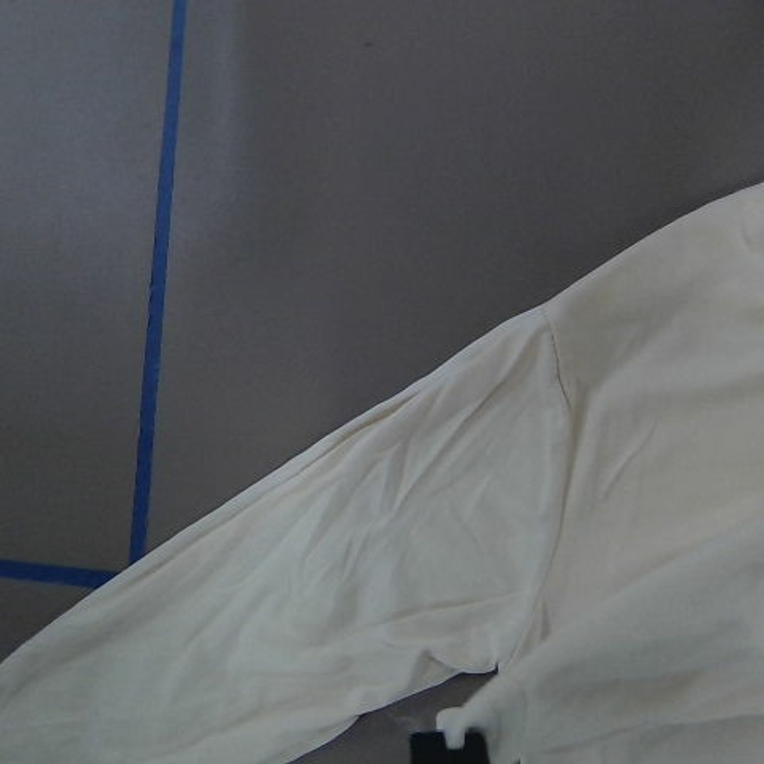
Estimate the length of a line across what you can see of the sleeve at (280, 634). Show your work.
Real size ≈ 12.3 cm
Endpoints: (206, 517), (341, 729)
Apparent size = √((341 - 206)² + (729 - 517)²) = 251 px
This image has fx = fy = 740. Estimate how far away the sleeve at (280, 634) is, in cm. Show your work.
Distance = focal length · real size / apparent size = 740 · 12.3 / 251 = 36.3 cm
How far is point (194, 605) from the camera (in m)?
0.38
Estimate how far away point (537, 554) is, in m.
0.32
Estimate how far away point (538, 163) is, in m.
0.35
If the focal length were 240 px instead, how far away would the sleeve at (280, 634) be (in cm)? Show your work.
Distance = focal length · real size / apparent size = 240 · 12.3 / 251 = 11.8 cm
